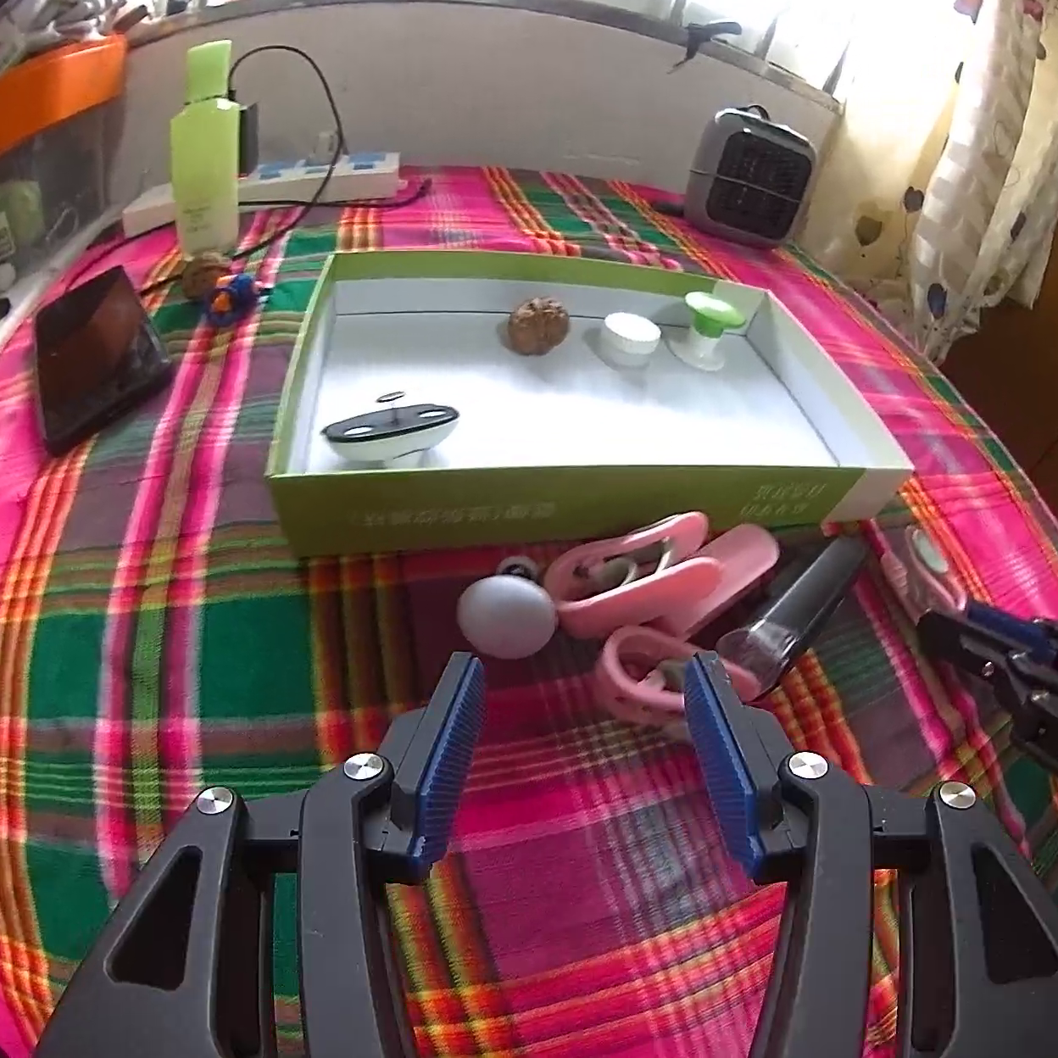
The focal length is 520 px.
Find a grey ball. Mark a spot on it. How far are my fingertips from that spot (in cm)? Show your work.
Where the fingertips would meet: at (582, 668), depth ≈ 13.1 cm
Grey ball: at (504, 615), depth ≈ 13.0 cm
Ahead = object depth − fingertip depth = 13.0 − 13.1 = -0.1 cm
Right of the fingertips ≈ -2.0 cm
Down from the fingertips ≈ -1.4 cm
Straight-line distance = √(ahead² + right² + down²) = √((-0.1)² + (-2.0)² + (-1.4)²) = 2.4 cm
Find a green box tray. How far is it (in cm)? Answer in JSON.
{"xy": [567, 498], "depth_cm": 15.2}
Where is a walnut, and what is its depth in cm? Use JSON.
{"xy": [539, 321], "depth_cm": 21.5}
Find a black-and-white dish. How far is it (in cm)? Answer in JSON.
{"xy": [392, 431], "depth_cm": 14.6}
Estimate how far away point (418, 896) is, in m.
0.099
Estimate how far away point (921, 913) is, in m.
0.050
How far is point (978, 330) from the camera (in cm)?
79.0
